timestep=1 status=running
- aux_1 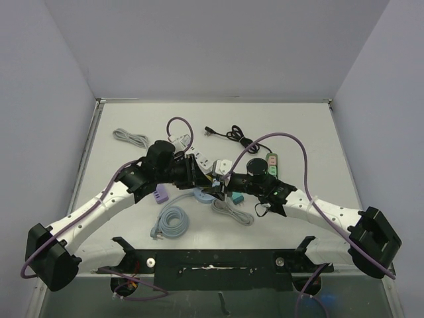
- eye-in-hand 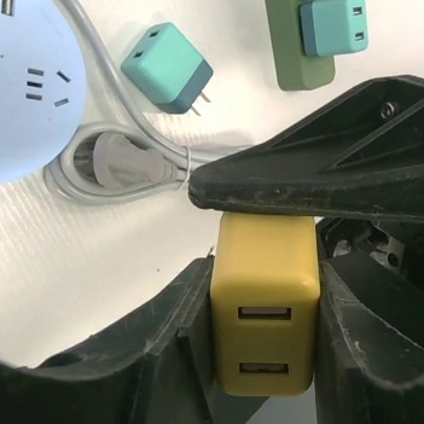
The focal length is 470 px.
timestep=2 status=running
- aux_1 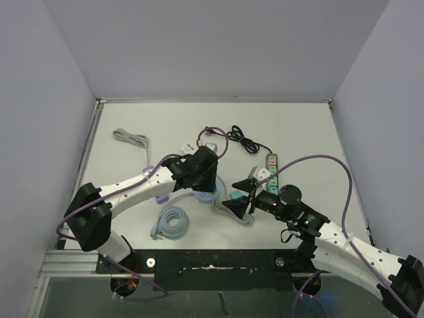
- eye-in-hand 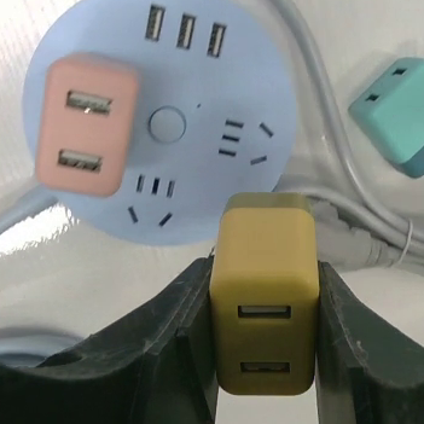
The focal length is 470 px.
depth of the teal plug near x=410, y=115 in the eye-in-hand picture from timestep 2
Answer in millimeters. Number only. 220
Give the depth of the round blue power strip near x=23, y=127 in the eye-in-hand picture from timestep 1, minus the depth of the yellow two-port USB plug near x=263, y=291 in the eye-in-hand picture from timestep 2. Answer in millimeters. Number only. 130
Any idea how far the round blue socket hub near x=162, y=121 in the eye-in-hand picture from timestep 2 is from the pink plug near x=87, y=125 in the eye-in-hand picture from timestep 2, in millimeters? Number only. 50
